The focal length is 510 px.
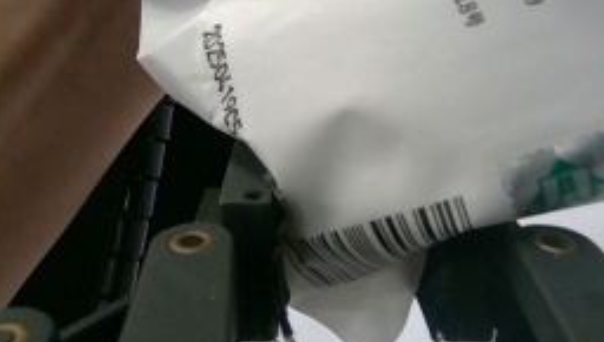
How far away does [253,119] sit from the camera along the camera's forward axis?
0.258ft

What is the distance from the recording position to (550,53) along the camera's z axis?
6.8 centimetres

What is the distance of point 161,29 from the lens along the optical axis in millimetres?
107

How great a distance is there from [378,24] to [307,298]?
49mm

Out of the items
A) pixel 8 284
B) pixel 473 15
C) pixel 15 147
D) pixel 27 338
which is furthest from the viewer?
pixel 8 284

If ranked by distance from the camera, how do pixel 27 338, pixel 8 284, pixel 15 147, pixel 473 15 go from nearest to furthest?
pixel 27 338
pixel 473 15
pixel 15 147
pixel 8 284

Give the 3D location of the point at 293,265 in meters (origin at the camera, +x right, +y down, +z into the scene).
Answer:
(-0.001, 0.015, 0.087)

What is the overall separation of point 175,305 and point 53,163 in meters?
0.116

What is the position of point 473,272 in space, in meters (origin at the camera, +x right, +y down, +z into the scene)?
(0.026, 0.015, 0.080)

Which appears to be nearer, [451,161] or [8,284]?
[451,161]

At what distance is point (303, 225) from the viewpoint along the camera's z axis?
81mm

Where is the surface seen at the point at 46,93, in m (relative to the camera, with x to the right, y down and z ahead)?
(-0.074, -0.023, 0.146)

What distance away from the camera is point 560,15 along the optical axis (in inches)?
2.66

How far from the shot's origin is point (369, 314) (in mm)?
94

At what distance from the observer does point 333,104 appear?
2.90 inches

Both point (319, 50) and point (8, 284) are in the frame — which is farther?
point (8, 284)

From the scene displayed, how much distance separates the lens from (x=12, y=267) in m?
0.172

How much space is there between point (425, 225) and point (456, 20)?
0.036 metres

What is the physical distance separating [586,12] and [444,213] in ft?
0.109

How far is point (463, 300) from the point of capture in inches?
3.24

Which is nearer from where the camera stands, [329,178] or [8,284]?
[329,178]
